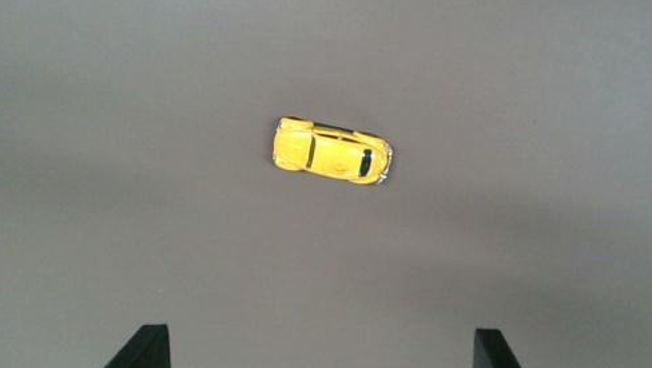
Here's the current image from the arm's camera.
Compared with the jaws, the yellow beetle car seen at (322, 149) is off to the left.
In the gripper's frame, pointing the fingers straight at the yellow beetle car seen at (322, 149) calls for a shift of 2 cm left and 3 cm up.
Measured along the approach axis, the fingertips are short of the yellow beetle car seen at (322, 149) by 30 cm.
